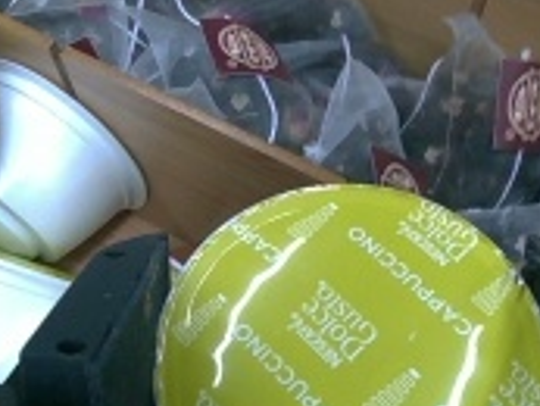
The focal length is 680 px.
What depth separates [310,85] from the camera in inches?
6.49

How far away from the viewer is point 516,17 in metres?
0.16

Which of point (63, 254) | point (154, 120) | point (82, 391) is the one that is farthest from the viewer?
point (63, 254)

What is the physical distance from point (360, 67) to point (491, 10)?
3.6 centimetres

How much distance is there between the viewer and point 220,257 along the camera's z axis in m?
0.09

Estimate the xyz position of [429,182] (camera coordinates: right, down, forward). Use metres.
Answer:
(0.037, -0.005, 0.157)

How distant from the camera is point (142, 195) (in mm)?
177

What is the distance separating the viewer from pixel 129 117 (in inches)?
5.99

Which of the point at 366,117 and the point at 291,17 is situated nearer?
the point at 366,117

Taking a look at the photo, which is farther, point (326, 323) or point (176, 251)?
point (176, 251)

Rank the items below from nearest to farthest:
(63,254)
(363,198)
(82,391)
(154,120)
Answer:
(82,391), (363,198), (154,120), (63,254)

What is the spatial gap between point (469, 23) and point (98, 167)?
91 millimetres

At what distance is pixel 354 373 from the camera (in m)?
0.08

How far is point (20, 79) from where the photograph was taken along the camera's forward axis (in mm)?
157

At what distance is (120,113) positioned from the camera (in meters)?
0.15

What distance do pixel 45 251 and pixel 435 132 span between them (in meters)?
0.10

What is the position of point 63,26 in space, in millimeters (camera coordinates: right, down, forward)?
(-49, -42, 166)

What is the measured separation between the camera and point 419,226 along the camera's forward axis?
0.09 m

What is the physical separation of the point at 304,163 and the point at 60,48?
6.0 cm

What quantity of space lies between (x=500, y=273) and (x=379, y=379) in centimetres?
2.2

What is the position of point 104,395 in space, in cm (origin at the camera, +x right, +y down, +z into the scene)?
(-1.7, 2.0, 7.0)

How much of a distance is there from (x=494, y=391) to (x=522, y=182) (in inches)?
3.69

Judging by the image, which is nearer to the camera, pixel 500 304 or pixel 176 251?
pixel 500 304
